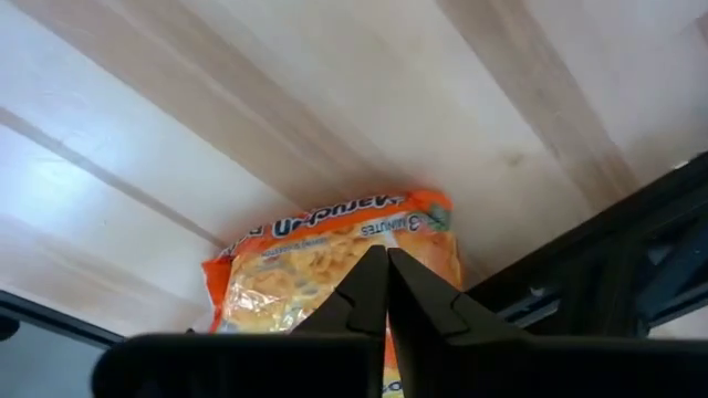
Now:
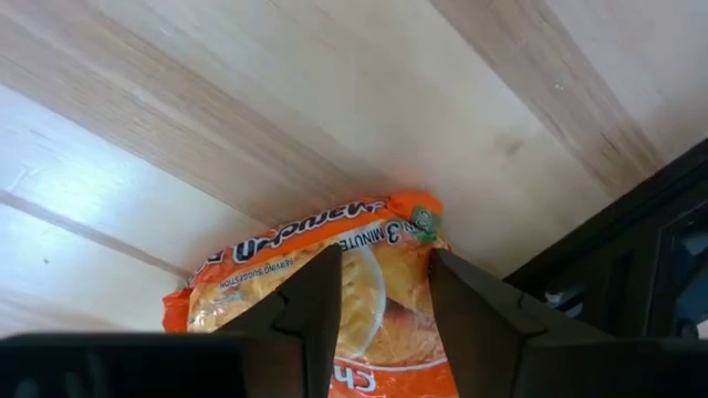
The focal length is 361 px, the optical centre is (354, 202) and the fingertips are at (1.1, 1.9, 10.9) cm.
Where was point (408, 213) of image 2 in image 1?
[427, 208]
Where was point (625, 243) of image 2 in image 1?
[599, 252]
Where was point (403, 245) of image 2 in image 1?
[421, 234]
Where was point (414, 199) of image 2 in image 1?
[431, 197]
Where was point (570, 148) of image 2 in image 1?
[563, 166]
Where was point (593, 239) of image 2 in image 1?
[574, 245]
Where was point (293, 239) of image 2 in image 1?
[327, 221]
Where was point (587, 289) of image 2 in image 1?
[566, 287]
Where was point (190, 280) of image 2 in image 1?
[232, 248]
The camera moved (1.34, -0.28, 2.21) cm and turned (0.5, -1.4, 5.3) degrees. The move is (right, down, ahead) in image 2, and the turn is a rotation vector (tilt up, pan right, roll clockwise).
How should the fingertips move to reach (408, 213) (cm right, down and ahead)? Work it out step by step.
Match in image 1: (427, 208)
Lens distortion: small
Without the rotation = (427, 208) rotated by (-0.5, 1.4, -5.3) degrees = (437, 204)
Disparity in x = 437 − 408 = 29 px
Pixels from centre = 437 − 354 = 83 px
Depth = (focal length × move right − pixels from centre × move ahead) ÷ disparity = (361 × 1.34 − 83 × 2.21) ÷ 29 = (483.74 − 183.43) ÷ 29 = 300.31 ÷ 29 = 10.4 cm
Right of the camera = (x − centre x) × depth ÷ focal length = (408 − 354) × 10.4 ÷ 361 = 1.6 cm
Down from the camera = (y − centre y) × depth ÷ focal length = (213 − 202) × 10.4 ÷ 361 = 0.3 cm
From the fingertips = (right, down, depth) − fingertips = (1.6, 0.3, 10.4) − (1.1, 1.9, 10.9) = (0.5, -1.6, -0.5) cm
Between the fingers? maybe
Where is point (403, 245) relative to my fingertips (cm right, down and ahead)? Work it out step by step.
Match in image 1: (421, 234)
Lens distortion: small
Without the rotation = (421, 234) rotated by (-0.5, 1.4, -5.3) degrees = (433, 231)
Disparity in x = 433 − 403 = 30 px
Pixels from centre = 433 − 354 = 79 px
Depth = (focal length × move right − pixels from centre × move ahead) ÷ disparity = (361 × 1.34 − 79 × 2.21) ÷ 30 = (483.74 − 174.59) ÷ 30 = 309.15 ÷ 30 = 10.3 cm
Right of the camera = (x − centre x) × depth ÷ focal length = (403 − 354) × 10.3 ÷ 361 = 1.4 cm
Down from the camera = (y − centre y) × depth ÷ focal length = (245 − 202) × 10.3 ÷ 361 = 1.2 cm
From the fingertips = (right, down, depth) − fingertips = (1.4, 1.2, 10.3) − (1.1, 1.9, 10.9) = (0.3, -0.7, -0.6) cm
Between the fingers? yes
